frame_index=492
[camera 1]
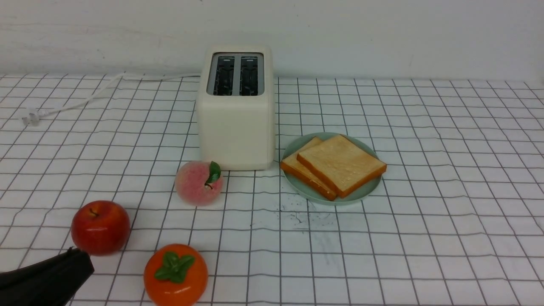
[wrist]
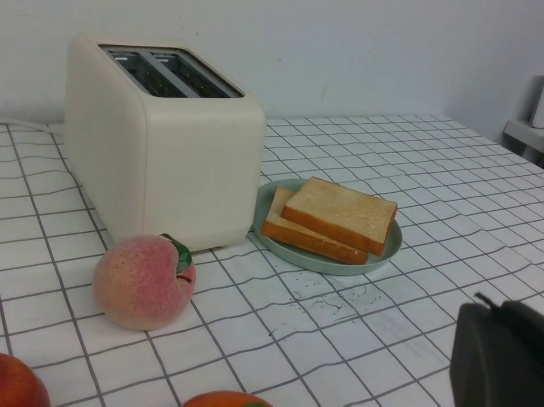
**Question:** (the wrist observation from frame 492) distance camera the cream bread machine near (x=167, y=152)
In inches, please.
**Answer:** 16.8

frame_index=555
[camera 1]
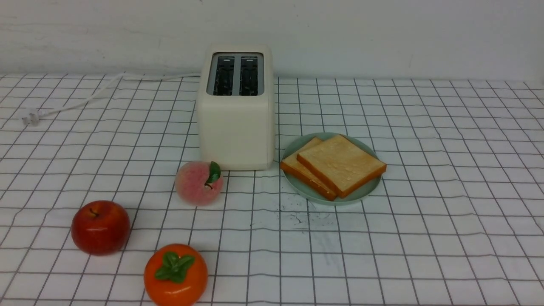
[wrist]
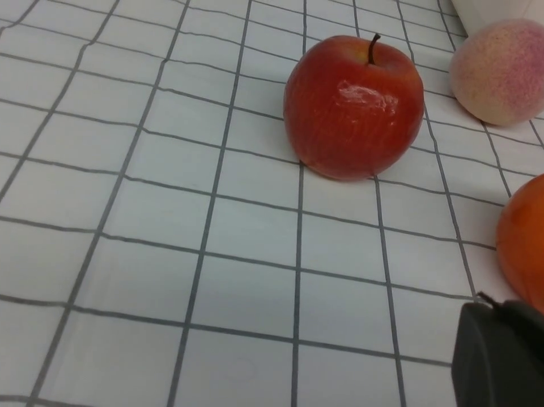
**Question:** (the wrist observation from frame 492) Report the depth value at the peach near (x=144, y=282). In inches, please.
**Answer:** 15.2

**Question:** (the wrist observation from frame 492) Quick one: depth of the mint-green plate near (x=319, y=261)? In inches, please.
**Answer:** 21.7

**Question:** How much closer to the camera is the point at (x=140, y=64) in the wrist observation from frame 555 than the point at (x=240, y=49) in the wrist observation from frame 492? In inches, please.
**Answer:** 18.2

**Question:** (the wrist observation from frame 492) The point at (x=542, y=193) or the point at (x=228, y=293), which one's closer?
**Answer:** point at (x=228, y=293)

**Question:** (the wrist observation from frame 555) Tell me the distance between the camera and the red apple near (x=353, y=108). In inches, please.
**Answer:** 9.9

